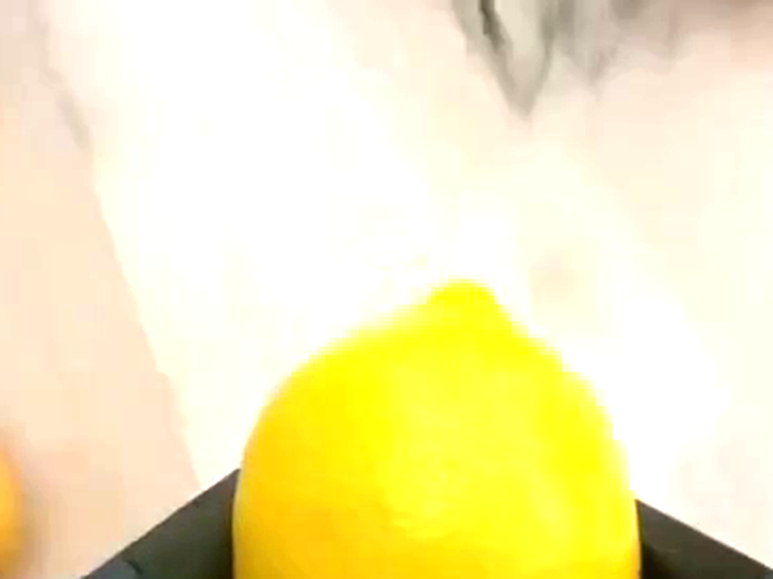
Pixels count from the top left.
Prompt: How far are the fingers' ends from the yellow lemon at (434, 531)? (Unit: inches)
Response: 1.7 inches

